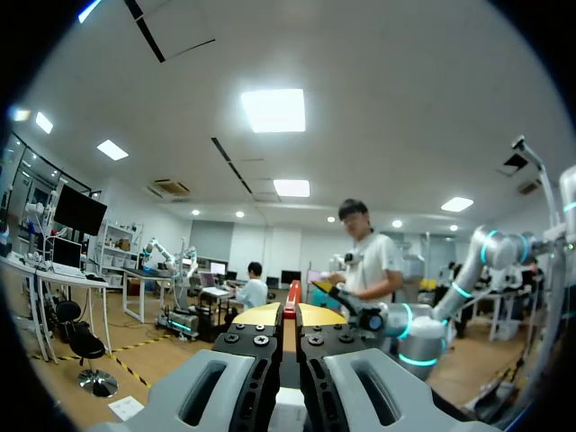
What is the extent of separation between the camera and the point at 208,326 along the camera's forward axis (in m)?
2.23

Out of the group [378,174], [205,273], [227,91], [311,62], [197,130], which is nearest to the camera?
[311,62]

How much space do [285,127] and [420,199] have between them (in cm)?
320.1

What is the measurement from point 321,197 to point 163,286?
377.9 centimetres

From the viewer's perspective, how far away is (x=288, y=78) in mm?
1314

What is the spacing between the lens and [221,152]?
2421mm

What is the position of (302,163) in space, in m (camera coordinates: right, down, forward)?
(0.149, -0.860, 2.668)

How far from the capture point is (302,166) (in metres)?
2.72

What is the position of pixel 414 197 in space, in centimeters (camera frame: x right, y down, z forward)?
(250.4, -51.9, 332.6)

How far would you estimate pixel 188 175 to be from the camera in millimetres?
3056

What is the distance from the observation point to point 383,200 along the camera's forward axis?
361.7cm

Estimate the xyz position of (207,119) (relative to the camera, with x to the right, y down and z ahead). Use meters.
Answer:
(-0.964, -1.175, 1.779)

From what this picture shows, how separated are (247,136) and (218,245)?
389.5 cm

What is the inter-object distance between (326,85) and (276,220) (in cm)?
393.3

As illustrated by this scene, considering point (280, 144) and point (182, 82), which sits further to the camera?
point (280, 144)

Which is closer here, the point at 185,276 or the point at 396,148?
the point at 396,148

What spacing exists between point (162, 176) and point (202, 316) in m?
2.73

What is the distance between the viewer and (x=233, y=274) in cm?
501.1

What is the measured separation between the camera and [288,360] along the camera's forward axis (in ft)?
2.06

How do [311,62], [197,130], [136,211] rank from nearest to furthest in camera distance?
[311,62] < [197,130] < [136,211]

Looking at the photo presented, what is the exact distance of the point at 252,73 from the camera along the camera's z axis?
1.25m

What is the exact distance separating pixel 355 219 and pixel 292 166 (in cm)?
192.6

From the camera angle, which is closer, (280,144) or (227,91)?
(227,91)
